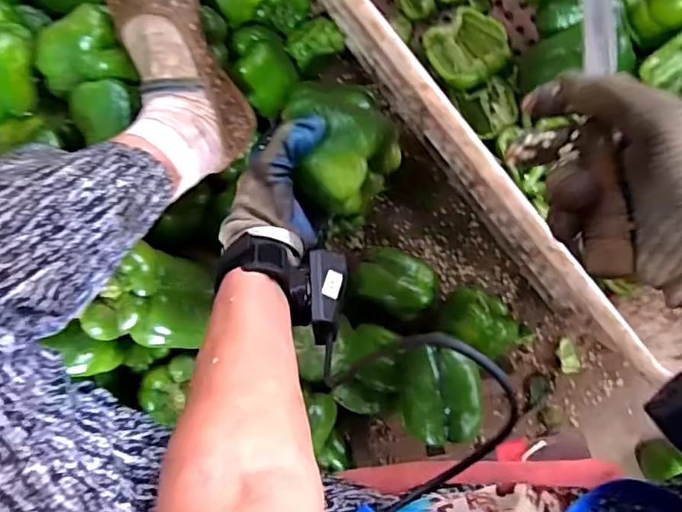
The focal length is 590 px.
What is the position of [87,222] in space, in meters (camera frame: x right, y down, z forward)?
(-0.176, -0.024, 0.411)

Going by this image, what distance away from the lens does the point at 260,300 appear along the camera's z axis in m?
0.41

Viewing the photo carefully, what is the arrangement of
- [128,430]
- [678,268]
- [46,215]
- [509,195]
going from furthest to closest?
[509,195], [46,215], [128,430], [678,268]

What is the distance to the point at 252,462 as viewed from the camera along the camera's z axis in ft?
0.98

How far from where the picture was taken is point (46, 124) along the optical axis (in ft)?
1.93

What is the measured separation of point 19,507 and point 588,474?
340 millimetres

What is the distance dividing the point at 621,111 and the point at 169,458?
0.28 m

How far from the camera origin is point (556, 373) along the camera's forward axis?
70.2 centimetres

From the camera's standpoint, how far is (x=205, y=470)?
0.29 m

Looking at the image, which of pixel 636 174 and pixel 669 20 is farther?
pixel 669 20

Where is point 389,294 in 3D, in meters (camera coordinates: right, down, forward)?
(0.054, 0.042, 0.651)

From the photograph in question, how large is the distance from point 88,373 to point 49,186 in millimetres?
254

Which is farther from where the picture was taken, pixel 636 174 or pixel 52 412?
pixel 52 412

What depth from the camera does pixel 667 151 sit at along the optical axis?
25.7cm

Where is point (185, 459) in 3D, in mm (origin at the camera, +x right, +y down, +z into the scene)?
(-77, 100, 298)

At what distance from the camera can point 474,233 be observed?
71.2 centimetres

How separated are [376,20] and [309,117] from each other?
0.10 metres

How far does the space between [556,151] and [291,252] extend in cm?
21.7

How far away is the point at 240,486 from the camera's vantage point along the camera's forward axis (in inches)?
11.36

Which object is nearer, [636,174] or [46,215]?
[636,174]

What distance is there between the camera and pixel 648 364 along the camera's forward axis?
0.42 m

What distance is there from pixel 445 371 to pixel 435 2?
1.377 ft

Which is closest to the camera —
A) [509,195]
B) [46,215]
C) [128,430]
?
[128,430]
